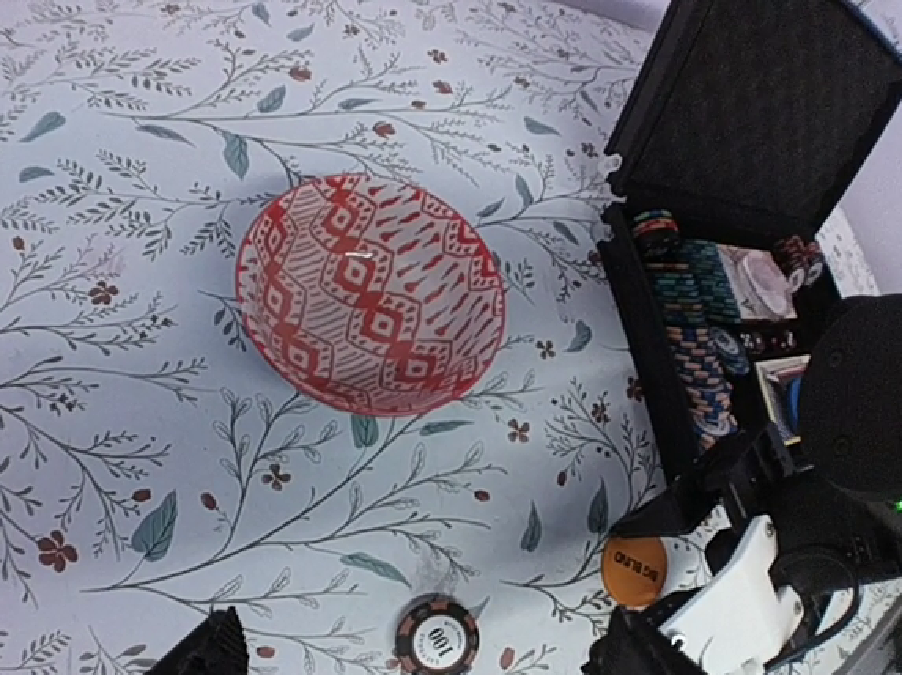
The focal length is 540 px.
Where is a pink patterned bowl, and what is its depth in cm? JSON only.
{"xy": [370, 291], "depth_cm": 27.1}
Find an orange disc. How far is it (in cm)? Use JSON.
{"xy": [636, 562], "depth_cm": 27.8}
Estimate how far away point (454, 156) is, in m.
0.338
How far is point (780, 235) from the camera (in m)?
0.393
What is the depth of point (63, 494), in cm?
19.9
